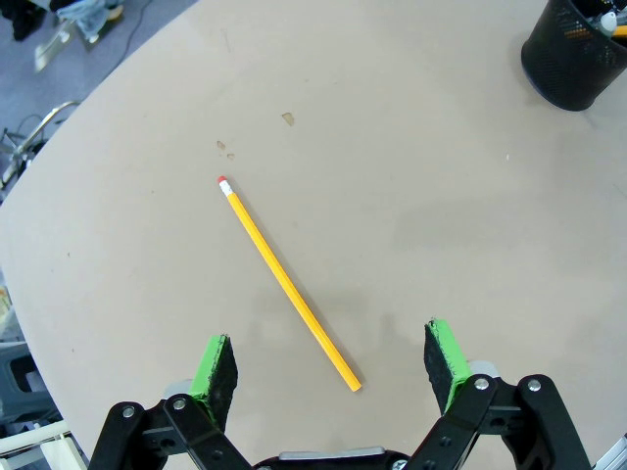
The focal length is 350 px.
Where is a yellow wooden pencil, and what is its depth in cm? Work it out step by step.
Position in the image: (289, 284)
Edge pixels: (218, 179), (357, 390)
Apparent span = sqrt((357 - 218)^2 + (390 - 179)^2) = 253 px
Real span: about 18.5 cm
Distance from the camera = focal length * real span / apparent span = 350 * 18.5 / 253 = 25.6 cm
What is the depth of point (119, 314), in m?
0.272
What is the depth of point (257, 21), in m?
0.280
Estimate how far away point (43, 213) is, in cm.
29.9
